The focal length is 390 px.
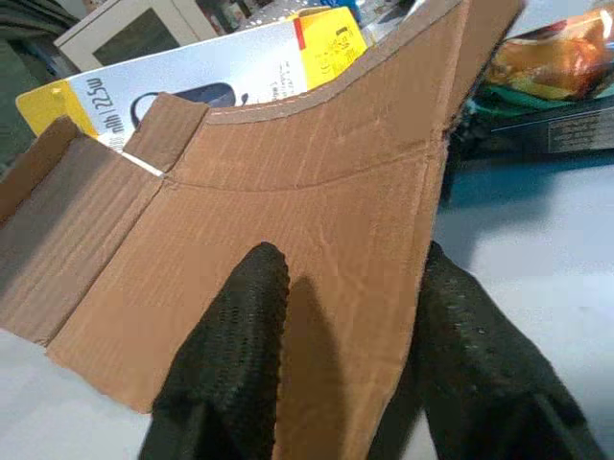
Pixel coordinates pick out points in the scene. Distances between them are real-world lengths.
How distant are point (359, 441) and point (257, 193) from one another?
116mm

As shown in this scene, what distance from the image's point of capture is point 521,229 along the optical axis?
0.110m

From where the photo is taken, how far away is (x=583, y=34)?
95mm

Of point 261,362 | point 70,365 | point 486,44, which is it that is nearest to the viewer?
point 261,362

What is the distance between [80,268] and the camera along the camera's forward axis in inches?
7.31

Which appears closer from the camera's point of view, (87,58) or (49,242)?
(49,242)

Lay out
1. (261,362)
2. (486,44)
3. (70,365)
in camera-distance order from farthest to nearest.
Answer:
(70,365) > (486,44) > (261,362)

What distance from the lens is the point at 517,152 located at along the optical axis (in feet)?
0.373

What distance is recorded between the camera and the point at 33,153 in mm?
179

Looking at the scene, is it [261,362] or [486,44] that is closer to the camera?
[261,362]

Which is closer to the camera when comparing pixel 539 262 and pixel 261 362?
pixel 261 362

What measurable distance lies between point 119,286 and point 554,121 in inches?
7.07

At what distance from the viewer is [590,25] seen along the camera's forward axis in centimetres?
9.5

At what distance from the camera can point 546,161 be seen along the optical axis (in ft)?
0.390

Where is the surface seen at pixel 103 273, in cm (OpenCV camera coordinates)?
(-10.0, 2.2, 18.8)

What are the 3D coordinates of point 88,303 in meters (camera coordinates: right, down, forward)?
(-0.103, 0.035, 0.181)

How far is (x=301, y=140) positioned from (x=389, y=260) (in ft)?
0.298

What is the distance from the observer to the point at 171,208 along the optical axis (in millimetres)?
197

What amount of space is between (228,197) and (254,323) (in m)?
0.121

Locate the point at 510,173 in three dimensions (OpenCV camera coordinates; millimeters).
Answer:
(63, -17, 122)

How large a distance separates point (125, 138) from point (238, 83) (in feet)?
0.272

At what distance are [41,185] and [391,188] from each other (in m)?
0.170

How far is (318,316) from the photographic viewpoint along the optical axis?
10.7 centimetres
